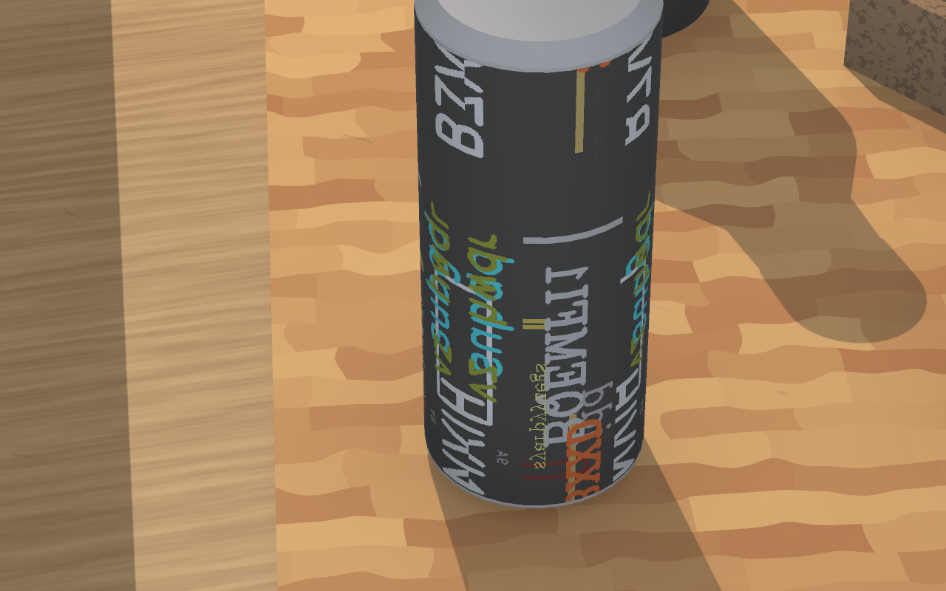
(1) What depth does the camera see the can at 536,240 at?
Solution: 58.4 centimeters
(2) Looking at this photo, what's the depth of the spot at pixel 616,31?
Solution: 56.0 centimeters
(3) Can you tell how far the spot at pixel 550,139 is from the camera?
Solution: 56.6 centimeters
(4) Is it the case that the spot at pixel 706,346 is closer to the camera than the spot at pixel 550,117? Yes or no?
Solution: no
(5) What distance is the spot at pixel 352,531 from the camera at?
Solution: 63.6 centimeters
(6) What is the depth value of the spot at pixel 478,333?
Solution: 60.5 centimeters
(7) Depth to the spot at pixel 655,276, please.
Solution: 70.7 centimeters
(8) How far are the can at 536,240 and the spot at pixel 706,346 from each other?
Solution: 11.4 centimeters
